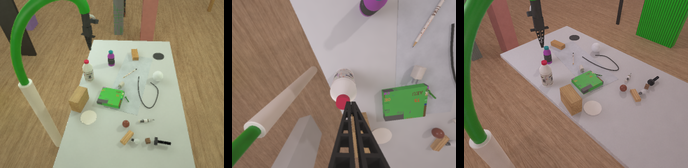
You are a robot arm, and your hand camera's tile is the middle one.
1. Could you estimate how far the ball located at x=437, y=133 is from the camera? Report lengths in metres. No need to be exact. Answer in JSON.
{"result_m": 0.42}
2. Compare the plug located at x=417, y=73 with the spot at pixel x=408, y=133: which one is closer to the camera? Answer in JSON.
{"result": "plug located at x=417, y=73"}
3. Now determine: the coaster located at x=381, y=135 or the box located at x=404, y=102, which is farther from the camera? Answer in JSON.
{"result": "coaster"}
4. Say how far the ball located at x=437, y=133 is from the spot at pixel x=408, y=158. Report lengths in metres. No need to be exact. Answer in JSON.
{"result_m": 0.20}
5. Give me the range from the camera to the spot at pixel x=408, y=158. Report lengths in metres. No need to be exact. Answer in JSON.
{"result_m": 0.53}
